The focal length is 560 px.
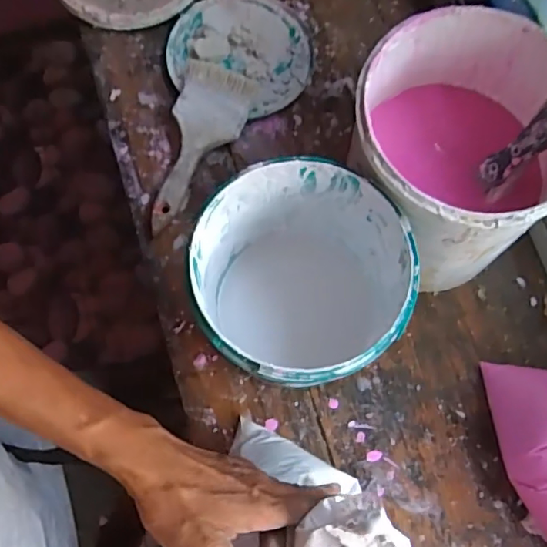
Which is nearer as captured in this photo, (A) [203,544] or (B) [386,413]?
(A) [203,544]

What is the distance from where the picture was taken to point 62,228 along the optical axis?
4.694 feet

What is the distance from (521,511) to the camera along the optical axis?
1.631ft

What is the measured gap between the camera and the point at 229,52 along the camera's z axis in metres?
0.649

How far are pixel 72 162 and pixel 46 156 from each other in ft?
0.240

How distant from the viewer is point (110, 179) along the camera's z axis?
4.678 ft

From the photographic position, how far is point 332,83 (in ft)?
2.131

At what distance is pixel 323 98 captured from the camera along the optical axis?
646mm

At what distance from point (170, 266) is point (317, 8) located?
14.36 inches

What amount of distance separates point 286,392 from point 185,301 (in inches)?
5.33

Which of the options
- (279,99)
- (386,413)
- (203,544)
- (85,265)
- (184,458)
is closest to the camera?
(203,544)

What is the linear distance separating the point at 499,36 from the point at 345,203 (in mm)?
184

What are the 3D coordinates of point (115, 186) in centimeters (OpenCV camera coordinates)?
(-39.7, -21.6, 143.1)

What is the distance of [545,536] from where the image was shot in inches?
19.15

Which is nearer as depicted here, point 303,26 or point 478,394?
point 478,394

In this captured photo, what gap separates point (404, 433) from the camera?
0.521 meters

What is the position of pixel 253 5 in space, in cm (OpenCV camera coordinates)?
(-2.3, -31.5, 67.9)

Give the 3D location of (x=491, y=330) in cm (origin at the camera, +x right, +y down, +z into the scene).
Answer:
(22.1, 5.8, 55.4)

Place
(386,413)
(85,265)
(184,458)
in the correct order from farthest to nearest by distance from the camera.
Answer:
(85,265)
(386,413)
(184,458)

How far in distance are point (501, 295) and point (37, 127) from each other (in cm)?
133.3

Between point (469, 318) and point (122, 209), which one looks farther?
point (122, 209)

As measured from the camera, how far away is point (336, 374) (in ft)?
1.262

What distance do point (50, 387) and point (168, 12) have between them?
19.96 inches
